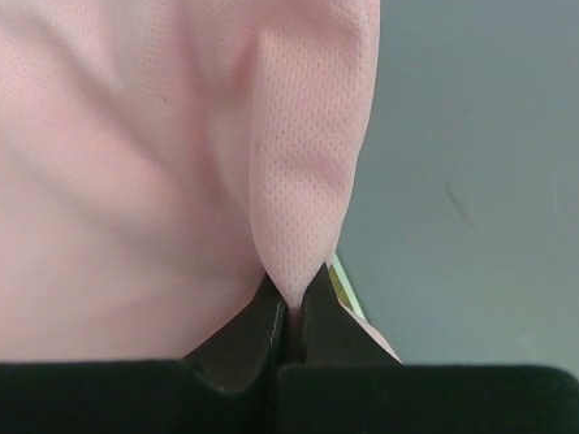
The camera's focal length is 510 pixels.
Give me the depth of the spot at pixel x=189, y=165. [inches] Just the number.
5.7
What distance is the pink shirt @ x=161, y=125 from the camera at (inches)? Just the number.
5.5
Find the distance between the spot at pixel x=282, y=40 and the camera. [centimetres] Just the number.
11.8
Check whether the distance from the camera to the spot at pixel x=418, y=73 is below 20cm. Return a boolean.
False
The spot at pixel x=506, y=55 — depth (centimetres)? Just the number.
21.1
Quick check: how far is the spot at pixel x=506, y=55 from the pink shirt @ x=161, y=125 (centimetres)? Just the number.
15.3
